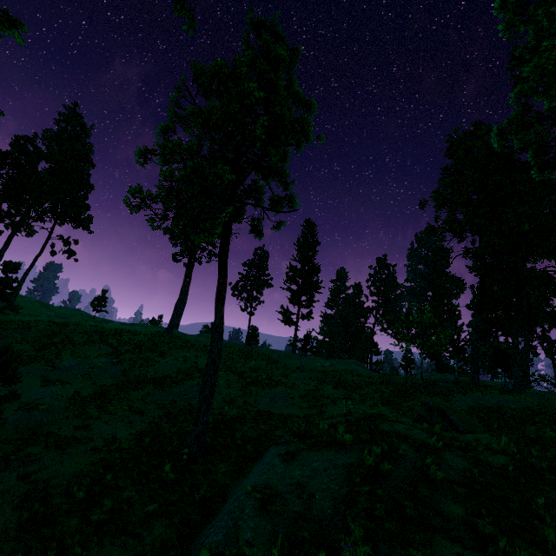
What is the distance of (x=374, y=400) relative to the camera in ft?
73.5

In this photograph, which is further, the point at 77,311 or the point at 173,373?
the point at 77,311

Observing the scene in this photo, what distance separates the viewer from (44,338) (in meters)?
26.1

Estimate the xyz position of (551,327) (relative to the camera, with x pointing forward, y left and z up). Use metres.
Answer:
(52.81, -51.90, -9.32)

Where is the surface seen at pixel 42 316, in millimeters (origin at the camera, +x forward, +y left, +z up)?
(34812, 29536, -4841)

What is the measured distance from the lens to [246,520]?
6.23 metres

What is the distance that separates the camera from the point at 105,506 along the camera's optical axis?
743 centimetres

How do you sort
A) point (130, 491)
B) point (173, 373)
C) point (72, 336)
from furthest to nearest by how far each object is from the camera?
point (72, 336) → point (173, 373) → point (130, 491)

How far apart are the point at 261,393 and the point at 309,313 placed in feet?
98.2

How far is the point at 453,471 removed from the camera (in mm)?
7824

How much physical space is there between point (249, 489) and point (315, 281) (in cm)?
4160

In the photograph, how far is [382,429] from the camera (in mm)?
9773

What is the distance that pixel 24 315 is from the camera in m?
33.6

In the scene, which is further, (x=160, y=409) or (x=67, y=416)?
(x=160, y=409)

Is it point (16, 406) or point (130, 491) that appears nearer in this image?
point (130, 491)

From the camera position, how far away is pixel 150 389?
18.5 metres

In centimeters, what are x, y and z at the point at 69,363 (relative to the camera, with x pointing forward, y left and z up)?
(1933, 1447, -595)

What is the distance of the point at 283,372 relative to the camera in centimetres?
2592

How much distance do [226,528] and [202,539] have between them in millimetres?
685

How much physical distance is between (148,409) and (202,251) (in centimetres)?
3924

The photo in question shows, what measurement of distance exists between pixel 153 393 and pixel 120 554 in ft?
41.7

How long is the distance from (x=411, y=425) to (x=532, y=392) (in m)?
19.6

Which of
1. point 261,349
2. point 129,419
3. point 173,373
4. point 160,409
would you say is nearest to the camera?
point 129,419
